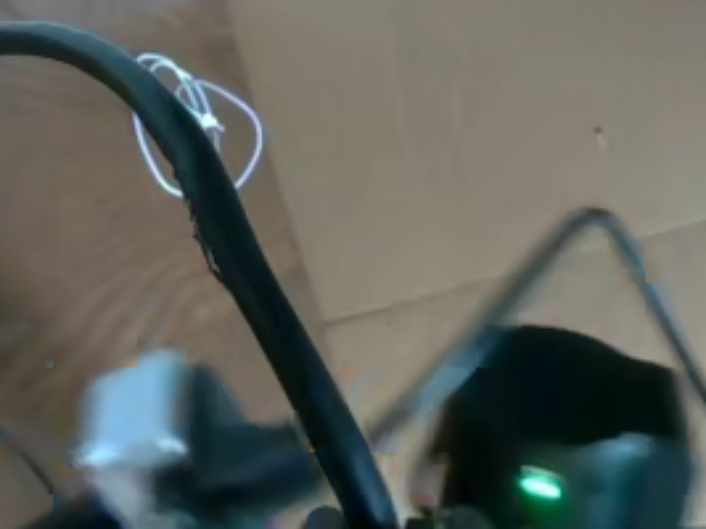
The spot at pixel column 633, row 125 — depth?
Approximately 855 millimetres.
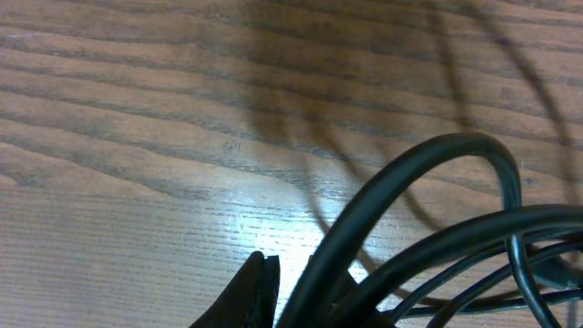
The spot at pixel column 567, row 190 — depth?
Approximately 131 millimetres.
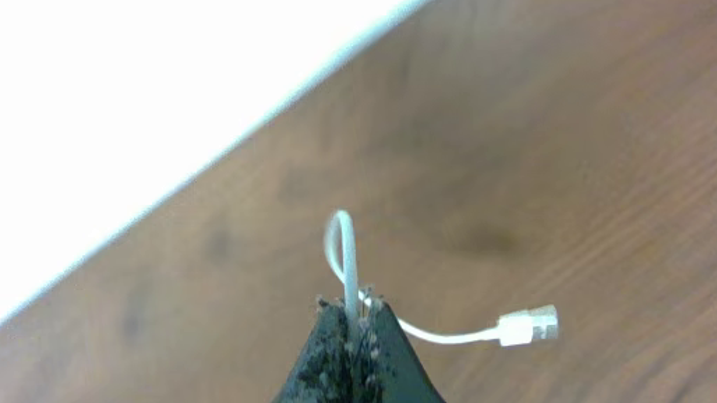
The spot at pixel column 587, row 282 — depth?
Approximately 278 millimetres.
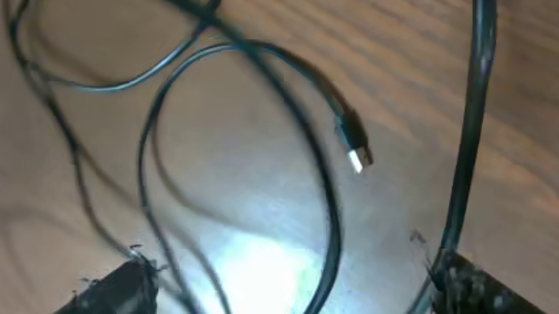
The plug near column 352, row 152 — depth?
Approximately 261 millimetres.
